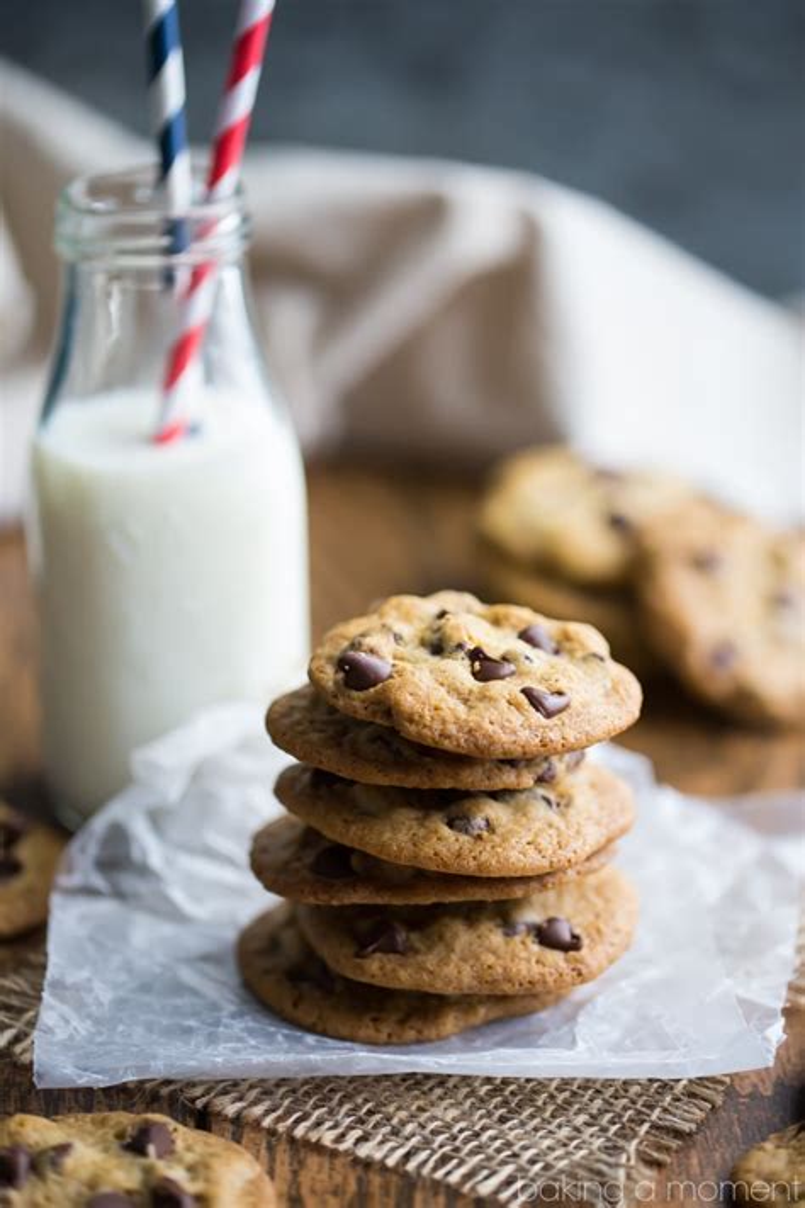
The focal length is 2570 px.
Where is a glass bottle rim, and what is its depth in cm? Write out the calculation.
Position in the image: (146, 221)
Endpoints: (56, 216), (250, 230)
Apparent span = sqrt((250 - 56)**2 + (230 - 216)**2) = 195 px
Real span ~ 4.3 cm
Distance = focal length * real span / apparent span = 2570 * 4.3 / 195 = 56.7 cm
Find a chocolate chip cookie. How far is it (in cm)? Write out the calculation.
Position in the image: (371, 875)
Endpoints: (252, 862), (602, 865)
Apparent span = sqrt((602 - 252)**2 + (865 - 862)**2) = 350 px
Real span ~ 6.9 cm
Distance = focal length * real span / apparent span = 2570 * 6.9 / 350 = 50.7 cm
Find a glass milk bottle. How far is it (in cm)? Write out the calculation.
Position in the image: (146, 507)
Endpoints: (95, 807), (151, 175)
Apparent span = sqrt((151 - 95)**2 + (807 - 175)**2) = 634 px
Real span ~ 14.4 cm
Distance = focal length * real span / apparent span = 2570 * 14.4 / 634 = 58.4 cm
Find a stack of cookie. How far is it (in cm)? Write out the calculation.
Position in the image: (444, 823)
Endpoints: (362, 1040), (522, 609)
Apparent span = sqrt((522 - 362)**2 + (1040 - 609)**2) = 460 px
Real span ~ 9.0 cm
Distance = focal length * real span / apparent span = 2570 * 9.0 / 460 = 50.3 cm
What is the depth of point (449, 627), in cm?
50.8
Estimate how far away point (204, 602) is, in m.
0.58
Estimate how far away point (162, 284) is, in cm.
57.4
